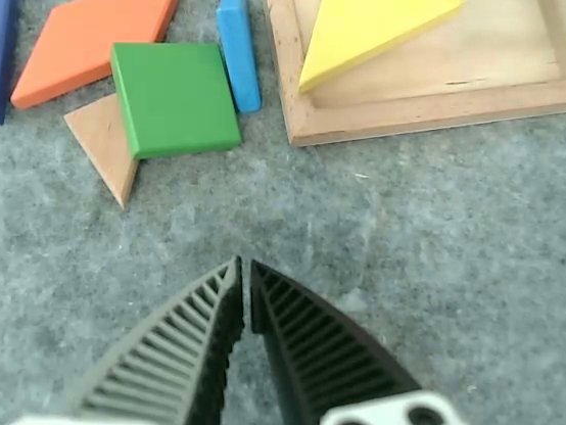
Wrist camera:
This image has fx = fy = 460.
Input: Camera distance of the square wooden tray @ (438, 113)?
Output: 16.2 centimetres
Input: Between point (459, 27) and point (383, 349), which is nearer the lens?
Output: Point (383, 349)
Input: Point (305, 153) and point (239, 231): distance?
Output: 3.6 centimetres
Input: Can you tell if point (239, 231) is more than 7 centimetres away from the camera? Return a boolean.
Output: True
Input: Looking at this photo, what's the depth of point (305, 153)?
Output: 16.2 centimetres
